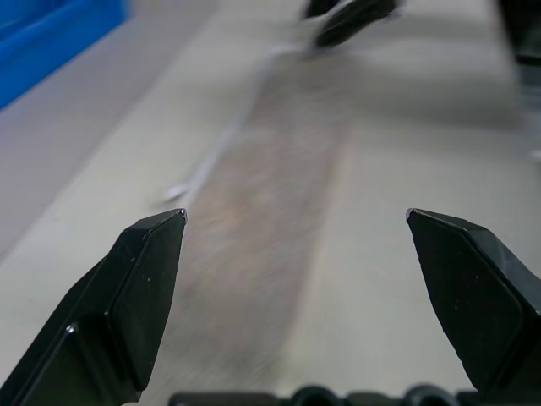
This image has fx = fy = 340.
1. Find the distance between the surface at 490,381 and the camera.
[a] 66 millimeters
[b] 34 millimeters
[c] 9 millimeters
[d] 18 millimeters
a
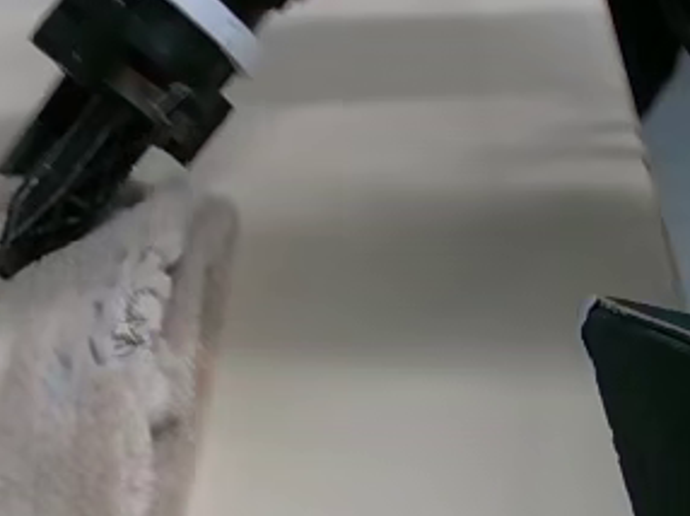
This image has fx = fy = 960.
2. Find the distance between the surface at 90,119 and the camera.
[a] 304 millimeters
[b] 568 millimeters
a
